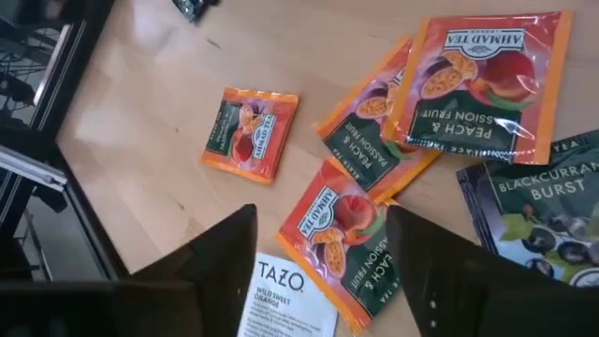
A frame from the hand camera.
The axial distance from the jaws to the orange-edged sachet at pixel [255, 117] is 126 millimetres.
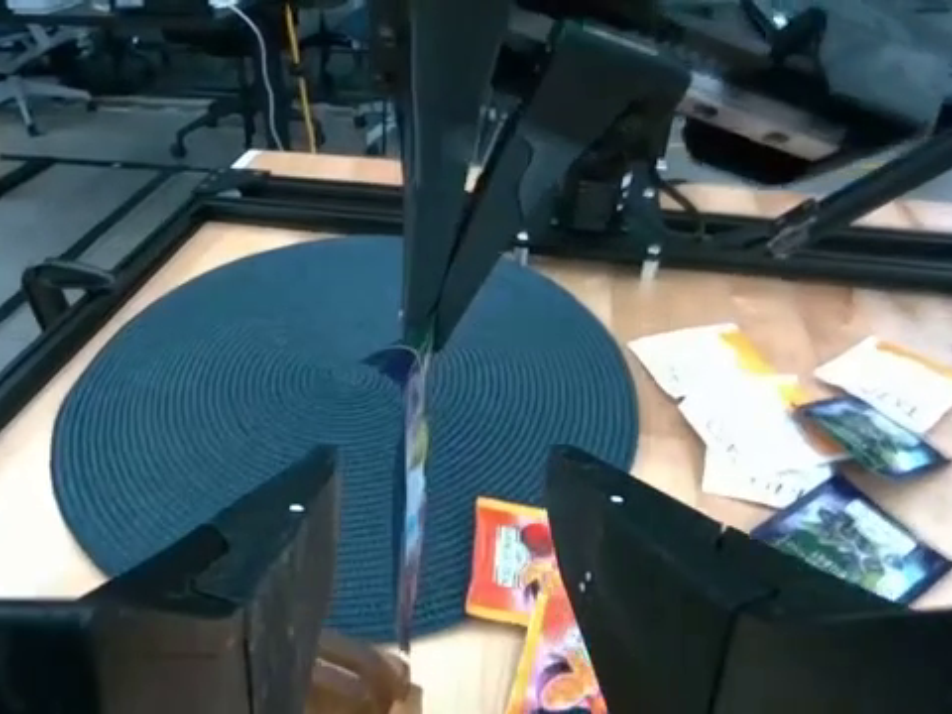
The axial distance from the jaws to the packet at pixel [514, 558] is 176 millimetres.
